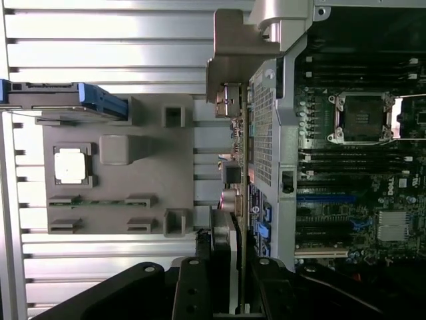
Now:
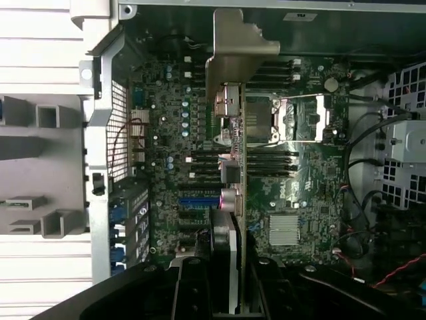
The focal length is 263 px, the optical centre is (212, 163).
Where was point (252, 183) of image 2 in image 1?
[361, 180]
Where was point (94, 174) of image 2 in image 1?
[283, 172]
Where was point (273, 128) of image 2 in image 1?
[384, 126]
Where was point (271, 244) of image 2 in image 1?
[379, 240]
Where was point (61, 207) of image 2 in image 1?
[171, 206]
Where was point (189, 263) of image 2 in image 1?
on the gripper
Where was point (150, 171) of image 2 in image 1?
hidden
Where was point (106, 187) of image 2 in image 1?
[295, 184]
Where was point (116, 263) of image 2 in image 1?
hidden
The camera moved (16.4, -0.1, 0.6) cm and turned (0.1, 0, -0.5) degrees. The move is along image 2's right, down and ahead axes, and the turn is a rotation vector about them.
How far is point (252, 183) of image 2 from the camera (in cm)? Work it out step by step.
Same point in image 1: (361, 180)
Lens distortion: small
Without the rotation = (361, 180) rotated by (-0.1, 0, 0.5) degrees = (361, 182)
Shift in x = 361 - 252 = 109 px
Pixels from centre = 361 - 212 = 149 px
Depth = (focal length * move right - pixels from centre * move ahead) / shift = (263 * 16.4 - 149 * 0.6) / 109 = (4313.2 - 89.4) / 109 = 4223.8 / 109 = 38.8 cm
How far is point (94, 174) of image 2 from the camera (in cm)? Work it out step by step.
Same point in image 1: (283, 172)
Lens distortion: small
Without the rotation = (283, 172) rotated by (-0.1, 0, 0.5) degrees = (283, 173)
Shift in x = 283 - 94 = 189 px
Pixels from centre = 283 - 212 = 71 px
Depth = (focal length * move right - pixels from centre * move ahead) / shift = (263 * 16.4 - 71 * 0.6) / 189 = (4313.2 - 42.6) / 189 = 4270.6 / 189 = 22.6 cm
